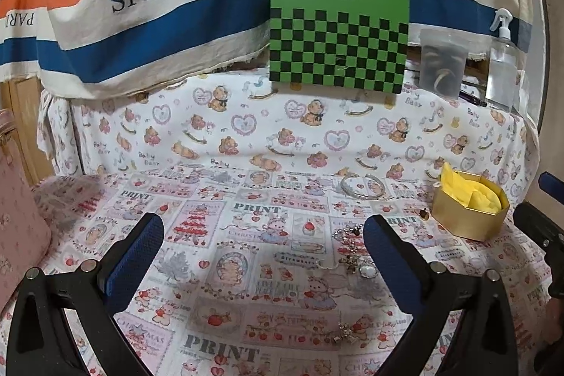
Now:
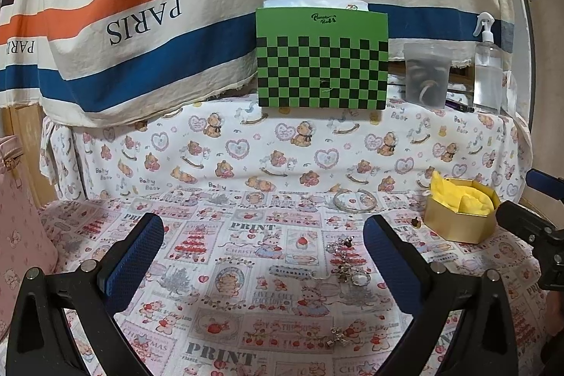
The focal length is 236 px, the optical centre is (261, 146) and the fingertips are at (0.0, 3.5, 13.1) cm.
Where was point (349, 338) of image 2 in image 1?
[356, 334]
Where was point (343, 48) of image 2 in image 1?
[362, 26]
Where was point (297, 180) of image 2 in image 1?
[304, 161]
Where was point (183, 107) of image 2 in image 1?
[187, 79]
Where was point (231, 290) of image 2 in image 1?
[233, 278]
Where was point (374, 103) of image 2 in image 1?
[390, 86]
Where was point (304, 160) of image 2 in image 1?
[313, 140]
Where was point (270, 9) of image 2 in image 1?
out of view
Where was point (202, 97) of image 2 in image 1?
[208, 69]
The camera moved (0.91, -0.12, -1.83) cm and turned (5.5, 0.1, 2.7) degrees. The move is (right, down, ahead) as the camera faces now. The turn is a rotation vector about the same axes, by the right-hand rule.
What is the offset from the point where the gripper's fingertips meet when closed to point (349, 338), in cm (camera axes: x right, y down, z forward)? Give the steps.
Match in image 1: (356, 334)
Lens distortion: significant, but it mostly cancels in the depth
Without the rotation = (356, 334) rotated by (-5.5, -0.1, -2.7) degrees = (374, 369)
Shift in y = 369 − 338 = 31 px
Pixels from centre = 369 − 146 = 223 px
Depth = (focal length × move down − pixels from centre × move ahead) ÷ shift = (236 × (-0.12) − 223 × (-1.83)) ÷ 31 = (-28.32 − (-408.09)) ÷ 31 = 379.77 ÷ 31 = 12.3 cm
Right of the camera ≈ 6.6 cm
Down from the camera ≈ 14.3 cm
Offset = (right, down, depth) − fingertips = (6.6, 14.3, 12.3) − (0.0, 3.5, 13.1) = (6.6, 10.8, -0.8) cm
Between the fingers? no
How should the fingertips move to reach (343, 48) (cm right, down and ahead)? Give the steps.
Match in image 1: (362, 26)
Lens distortion: too large to triangulate
Estimated depth ≈ 26.3 cm
Right of the camera ≈ 10.2 cm
Down from the camera ≈ -12.2 cm
Offset = (right, down, depth) − fingertips = (10.2, -12.2, 26.3) − (0.0, 3.5, 13.1) = (10.2, -15.7, 13.2) cm
Between the fingers? no
